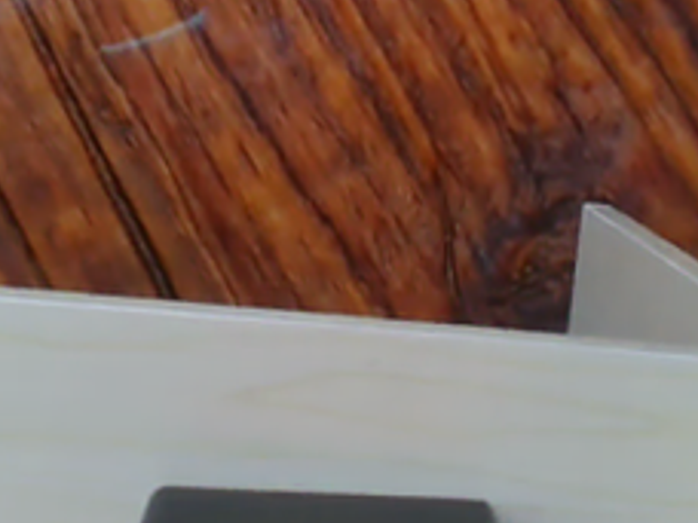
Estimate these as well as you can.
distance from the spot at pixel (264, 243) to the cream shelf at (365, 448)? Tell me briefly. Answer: Just about 25.8 centimetres.
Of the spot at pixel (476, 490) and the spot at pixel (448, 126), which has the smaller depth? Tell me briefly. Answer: The spot at pixel (476, 490), I think.
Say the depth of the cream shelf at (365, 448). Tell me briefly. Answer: About 30.8 centimetres.
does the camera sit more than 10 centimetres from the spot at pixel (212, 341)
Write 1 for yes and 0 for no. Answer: 1
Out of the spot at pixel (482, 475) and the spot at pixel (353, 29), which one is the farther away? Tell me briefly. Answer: It would be the spot at pixel (353, 29).
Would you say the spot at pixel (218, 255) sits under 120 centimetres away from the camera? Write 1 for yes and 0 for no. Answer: 1
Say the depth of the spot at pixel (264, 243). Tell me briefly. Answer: 55.8 centimetres from the camera.
